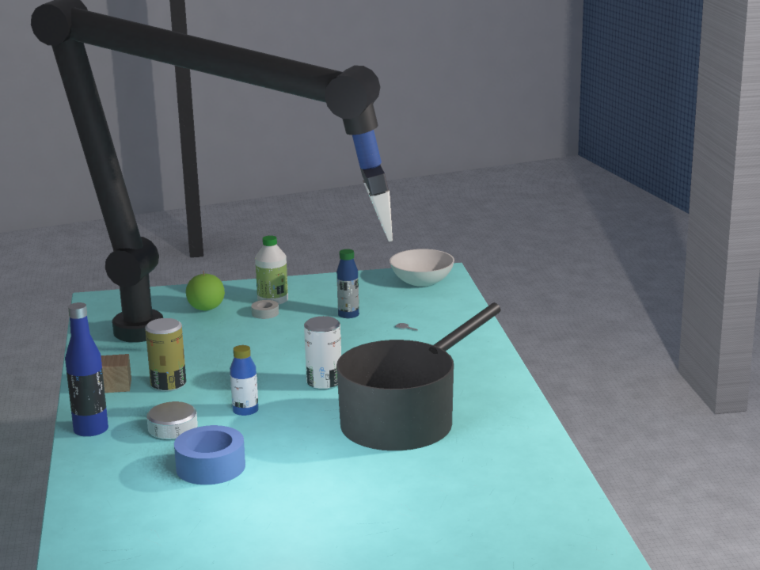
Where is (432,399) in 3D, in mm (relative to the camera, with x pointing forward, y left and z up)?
(2241, -87, -189)

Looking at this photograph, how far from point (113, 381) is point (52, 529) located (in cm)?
46.5

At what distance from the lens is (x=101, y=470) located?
2214 millimetres

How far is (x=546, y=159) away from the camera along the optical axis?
6.181 m

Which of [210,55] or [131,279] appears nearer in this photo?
[210,55]

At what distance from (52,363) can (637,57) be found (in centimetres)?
278.0

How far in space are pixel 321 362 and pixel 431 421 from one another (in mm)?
287

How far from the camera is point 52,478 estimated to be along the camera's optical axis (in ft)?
7.197

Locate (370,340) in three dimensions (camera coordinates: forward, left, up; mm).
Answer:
(2677, 18, -109)

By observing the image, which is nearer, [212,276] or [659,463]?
[212,276]

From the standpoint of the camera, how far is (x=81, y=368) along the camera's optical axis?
2.277 m

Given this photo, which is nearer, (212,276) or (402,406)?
(402,406)

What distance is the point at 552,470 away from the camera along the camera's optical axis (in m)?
2.184

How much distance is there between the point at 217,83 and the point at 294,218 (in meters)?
0.632

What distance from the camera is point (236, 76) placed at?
242.8 cm

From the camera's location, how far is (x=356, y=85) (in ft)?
7.696

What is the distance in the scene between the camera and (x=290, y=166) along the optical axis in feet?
18.854

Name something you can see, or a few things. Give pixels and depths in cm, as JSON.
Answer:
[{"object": "bottle", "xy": [243, 381], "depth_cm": 236.2}]
